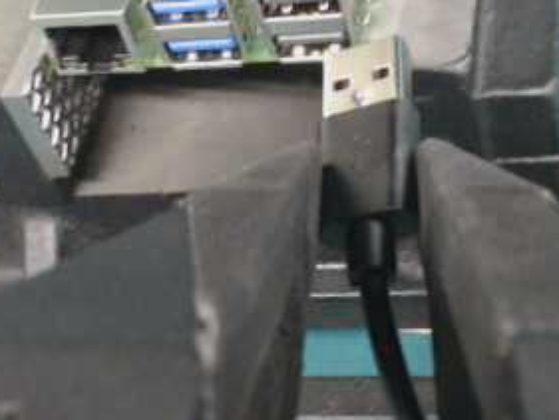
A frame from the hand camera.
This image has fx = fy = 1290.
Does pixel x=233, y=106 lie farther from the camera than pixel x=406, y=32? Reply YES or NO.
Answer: YES
